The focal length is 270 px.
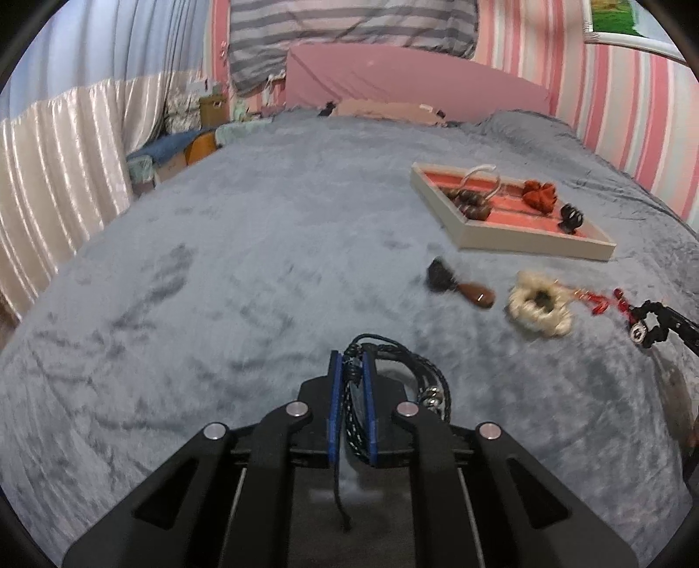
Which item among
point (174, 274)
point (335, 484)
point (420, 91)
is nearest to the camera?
point (335, 484)

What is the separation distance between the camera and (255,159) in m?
0.549

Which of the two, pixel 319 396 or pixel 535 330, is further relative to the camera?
pixel 535 330

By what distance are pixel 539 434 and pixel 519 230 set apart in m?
0.230

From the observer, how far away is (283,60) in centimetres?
135.4

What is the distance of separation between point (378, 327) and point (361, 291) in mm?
40

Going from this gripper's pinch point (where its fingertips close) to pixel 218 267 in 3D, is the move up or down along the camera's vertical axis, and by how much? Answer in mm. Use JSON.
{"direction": "up", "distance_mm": 53}

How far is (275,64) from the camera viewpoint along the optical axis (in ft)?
4.489

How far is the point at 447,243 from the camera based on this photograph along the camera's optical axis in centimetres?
29.3

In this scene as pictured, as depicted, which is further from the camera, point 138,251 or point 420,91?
point 420,91

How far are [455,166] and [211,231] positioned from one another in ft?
1.862

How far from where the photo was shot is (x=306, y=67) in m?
1.373

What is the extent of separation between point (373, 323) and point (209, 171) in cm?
51.4

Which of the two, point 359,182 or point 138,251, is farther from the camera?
point 359,182

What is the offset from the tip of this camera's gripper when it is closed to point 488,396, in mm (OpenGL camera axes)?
(91, -38, -20)

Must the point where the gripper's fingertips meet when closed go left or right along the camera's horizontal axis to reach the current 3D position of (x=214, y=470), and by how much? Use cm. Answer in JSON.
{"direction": "left", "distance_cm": 3.2}

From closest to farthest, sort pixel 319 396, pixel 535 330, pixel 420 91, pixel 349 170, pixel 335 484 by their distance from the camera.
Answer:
pixel 319 396 < pixel 335 484 < pixel 535 330 < pixel 349 170 < pixel 420 91

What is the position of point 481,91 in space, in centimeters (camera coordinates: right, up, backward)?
(92.1, 137.5, -135.5)

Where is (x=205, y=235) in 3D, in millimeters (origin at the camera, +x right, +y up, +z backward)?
(-171, 60, -281)

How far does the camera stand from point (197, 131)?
138.7 centimetres

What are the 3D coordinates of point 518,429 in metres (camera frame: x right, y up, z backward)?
(0.107, -0.091, -0.129)

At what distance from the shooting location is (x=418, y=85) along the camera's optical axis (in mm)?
1403

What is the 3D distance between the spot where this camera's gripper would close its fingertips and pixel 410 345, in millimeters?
67

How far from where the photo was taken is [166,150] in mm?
1151

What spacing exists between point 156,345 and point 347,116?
148.9 cm

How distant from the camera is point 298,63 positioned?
1.355 m

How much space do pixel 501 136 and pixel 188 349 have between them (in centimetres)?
167.8
